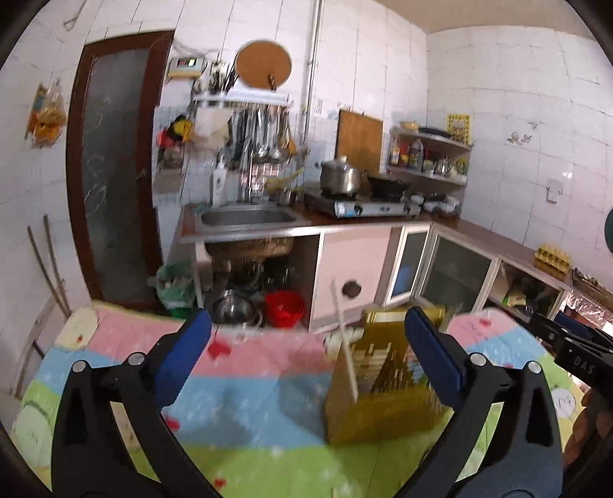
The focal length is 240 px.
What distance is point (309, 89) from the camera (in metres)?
1.336

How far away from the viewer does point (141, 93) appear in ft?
2.972

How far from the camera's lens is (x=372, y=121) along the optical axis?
1.653 m

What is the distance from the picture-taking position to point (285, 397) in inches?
10.93

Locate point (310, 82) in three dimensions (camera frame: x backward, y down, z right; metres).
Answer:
(-1.314, -1.078, 0.027)

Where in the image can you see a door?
[110,161]

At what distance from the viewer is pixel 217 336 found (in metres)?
0.371

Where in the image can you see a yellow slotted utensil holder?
(383, 387)

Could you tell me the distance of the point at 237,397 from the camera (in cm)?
26.6

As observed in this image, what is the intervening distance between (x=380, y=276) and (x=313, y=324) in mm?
570

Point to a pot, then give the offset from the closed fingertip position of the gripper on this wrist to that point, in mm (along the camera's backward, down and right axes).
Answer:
(341, 178), offset (-1135, -395, 192)

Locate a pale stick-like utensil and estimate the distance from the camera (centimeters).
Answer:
[346, 345], 22.6 centimeters

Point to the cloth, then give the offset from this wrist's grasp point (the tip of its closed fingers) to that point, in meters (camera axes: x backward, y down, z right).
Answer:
[237, 387], offset (-0.151, 0.169, -0.098)

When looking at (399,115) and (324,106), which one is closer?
(324,106)

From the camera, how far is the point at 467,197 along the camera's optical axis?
171.1cm

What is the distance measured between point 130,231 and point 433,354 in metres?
1.594

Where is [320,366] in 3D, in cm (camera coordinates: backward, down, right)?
(-33.7, 19.3, 2.3)

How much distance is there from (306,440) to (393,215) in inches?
53.11

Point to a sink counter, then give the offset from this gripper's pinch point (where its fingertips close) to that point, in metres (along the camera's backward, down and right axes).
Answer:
(248, 218), offset (-0.980, -0.155, -0.276)

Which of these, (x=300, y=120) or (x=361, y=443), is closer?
(x=361, y=443)

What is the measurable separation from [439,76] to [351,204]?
1.893m

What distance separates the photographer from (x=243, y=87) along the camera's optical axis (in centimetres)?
115.6

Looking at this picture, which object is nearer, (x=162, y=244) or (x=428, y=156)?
(x=162, y=244)
